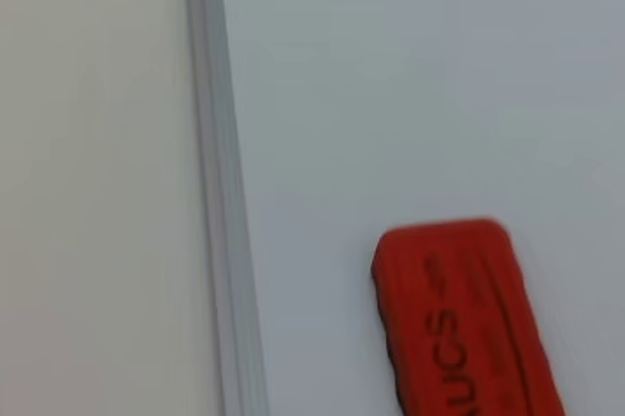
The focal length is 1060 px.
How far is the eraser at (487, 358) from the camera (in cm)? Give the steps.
Physical span: about 5.8 cm
Opposite edges: (395, 379), (541, 347)
Span in pixels = sqrt((541 - 395)^2 + (379 - 347)^2) = 149 px
Depth = focal length * physical span / span in pixels = 1060 * 5.8 / 149 = 41.3 cm
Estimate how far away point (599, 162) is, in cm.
48.9
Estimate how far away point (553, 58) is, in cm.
51.9
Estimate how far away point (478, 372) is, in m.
0.410
